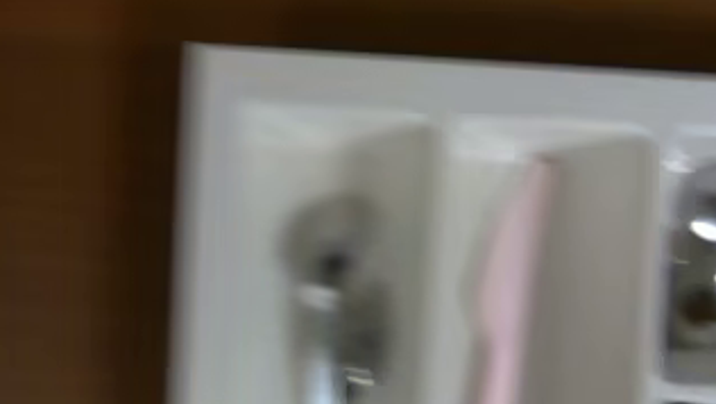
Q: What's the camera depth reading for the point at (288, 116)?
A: Around 0.29 meters.
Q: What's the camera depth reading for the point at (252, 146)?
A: Around 0.30 meters.
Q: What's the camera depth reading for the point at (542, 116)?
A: Around 0.29 meters.
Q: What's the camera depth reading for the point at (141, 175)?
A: Around 0.31 meters.
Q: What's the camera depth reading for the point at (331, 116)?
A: Around 0.29 meters.
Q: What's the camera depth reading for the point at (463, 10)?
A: Around 0.34 meters.
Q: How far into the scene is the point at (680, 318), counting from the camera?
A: Around 0.34 meters.
